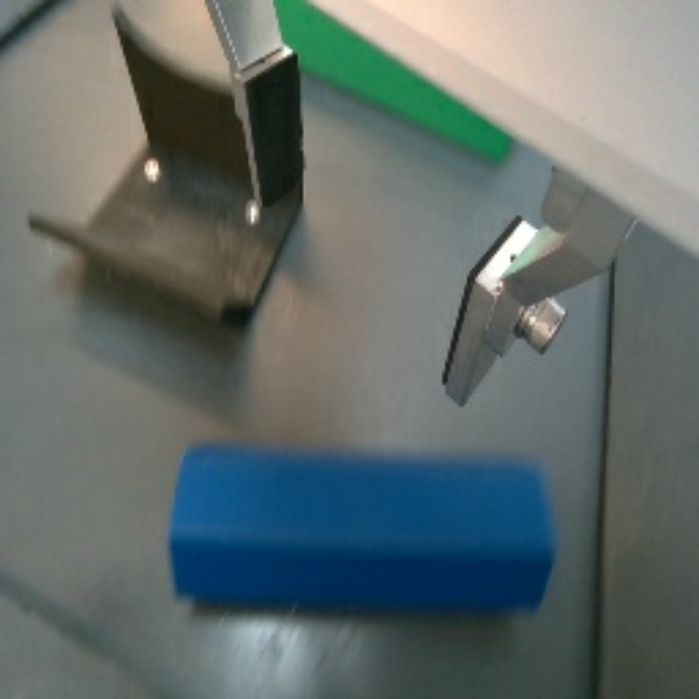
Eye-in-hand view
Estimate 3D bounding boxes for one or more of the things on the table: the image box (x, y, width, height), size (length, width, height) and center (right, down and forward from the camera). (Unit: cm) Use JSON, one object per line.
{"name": "blue rectangular block", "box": [169, 445, 385, 167], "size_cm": [14.6, 4.1, 4.6], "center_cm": [0.4, 6.2, 18.4]}

